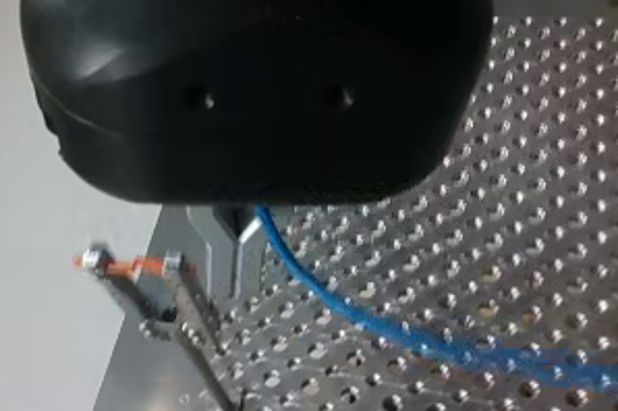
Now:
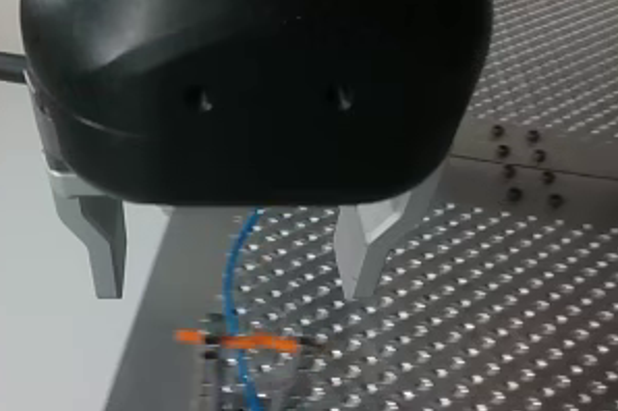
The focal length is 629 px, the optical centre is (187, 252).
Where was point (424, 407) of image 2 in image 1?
[448, 262]
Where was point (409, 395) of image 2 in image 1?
[435, 249]
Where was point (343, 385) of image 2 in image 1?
[364, 243]
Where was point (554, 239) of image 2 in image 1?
out of view
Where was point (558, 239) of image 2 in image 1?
out of view
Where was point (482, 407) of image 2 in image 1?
[515, 258]
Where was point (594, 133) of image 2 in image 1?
out of view
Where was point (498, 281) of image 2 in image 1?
[570, 109]
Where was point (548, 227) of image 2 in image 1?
out of view
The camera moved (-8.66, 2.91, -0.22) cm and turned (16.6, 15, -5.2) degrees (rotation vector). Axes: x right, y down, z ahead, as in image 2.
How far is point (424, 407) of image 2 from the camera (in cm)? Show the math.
Match in image 1: (448, 262)
Lens distortion: small
With the camera's turn undone = (448, 262) rotated by (-16.6, -15, 5.2) degrees = (268, 460)
Parallax in x = 268 - 424 = -156 px
Pixels from centre = 268 - 187 = 81 px
Depth = (focal length * move right - pixels from centre * move ahead) / parallax = (629 * (-8.66) - 81 * (-0.22)) / (-156) = (-5447.14 - (-17.82)) / (-156) = -5429.32 / (-156) = 34.8 cm
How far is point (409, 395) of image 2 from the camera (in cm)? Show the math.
Match in image 1: (435, 249)
Lens distortion: small
With the camera's turn undone = (435, 249) rotated by (-16.6, -15, 5.2) degrees = (256, 446)
Parallax in x = 256 - 409 = -153 px
Pixels from centre = 256 - 187 = 69 px
Depth = (focal length * move right - pixels from centre * move ahead) / parallax = (629 * (-8.66) - 69 * (-0.22)) / (-153) = (-5447.14 - (-15.18)) / (-153) = -5431.96 / (-153) = 35.5 cm
